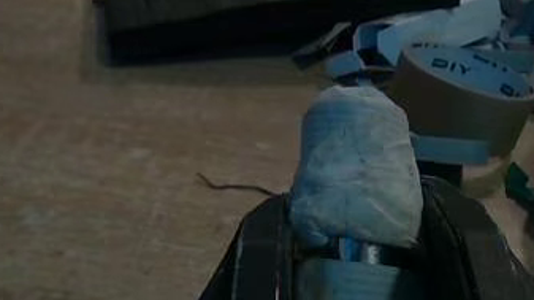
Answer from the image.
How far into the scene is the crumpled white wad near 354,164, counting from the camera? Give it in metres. 0.097 m
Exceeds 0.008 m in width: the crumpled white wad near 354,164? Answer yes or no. Yes
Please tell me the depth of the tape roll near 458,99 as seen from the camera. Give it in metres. 0.305 m
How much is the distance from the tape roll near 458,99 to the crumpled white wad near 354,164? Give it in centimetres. 21.8 cm
